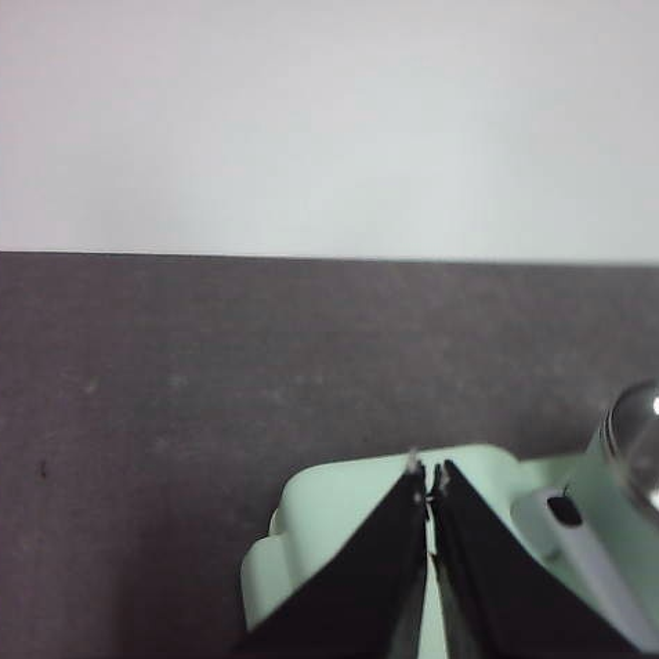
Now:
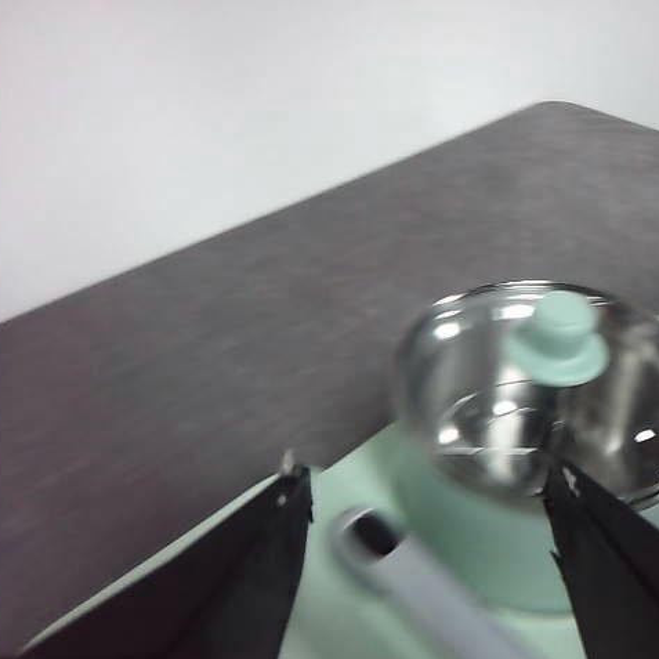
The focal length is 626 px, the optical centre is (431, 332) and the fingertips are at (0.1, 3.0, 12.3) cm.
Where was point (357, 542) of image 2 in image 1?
[548, 508]
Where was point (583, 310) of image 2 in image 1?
out of view
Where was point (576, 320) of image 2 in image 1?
out of view
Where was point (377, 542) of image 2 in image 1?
[565, 515]
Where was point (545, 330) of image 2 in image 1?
out of view
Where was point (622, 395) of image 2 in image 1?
out of view
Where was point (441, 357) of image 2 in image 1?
[640, 421]
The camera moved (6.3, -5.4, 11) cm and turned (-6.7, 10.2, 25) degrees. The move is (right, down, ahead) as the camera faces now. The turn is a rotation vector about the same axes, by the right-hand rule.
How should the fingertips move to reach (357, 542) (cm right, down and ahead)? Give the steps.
Same point in image 1: (548, 508)
Lens distortion: small
With the camera's turn undone = (548, 508) rotated by (6.7, -10.2, -25) degrees = (482, 391)
Disparity in y = 391 - 542 = -151 px
Pixels from centre = 391 - 332 = 59 px
Depth = (focal length · move down - pixels from centre · move ahead) / disparity = (626 · (-5.4) - 59 · 11) / (-151) = (-3380.4 - 649) / (-151) = -4029.4 / (-151) = 26.7 cm
Right of the camera = (x - centre x) · depth / focal length = (357 - 431) · 26.7 / 626 = -3.2 cm
Down from the camera = (y - centre y) · depth / focal length = (542 - 332) · 26.7 / 626 = 9.0 cm
From the fingertips = (right, down, depth) - fingertips = (-3.2, 9.0, 26.7) - (0.1, 3.0, 12.3) = (-3.3, 6.0, 14.4) cm
Between the fingers? no
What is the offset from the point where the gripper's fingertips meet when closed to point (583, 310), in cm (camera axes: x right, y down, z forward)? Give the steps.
Same point in image 1: out of view, so can't triangulate
Estimated depth ≈ 30.1 cm
Right of the camera = (x - centre x) · depth / focal length = (583 - 431) · 30.1 / 626 = 7.3 cm
Down from the camera = (y - centre y) · depth / focal length = (310 - 332) · 30.1 / 626 = -1.1 cm
From the fingertips = (right, down, depth) - fingertips = (7.3, -1.1, 30.1) - (0.1, 3.0, 12.3) = (7.2, -4.1, 17.8) cm
Between the fingers? no
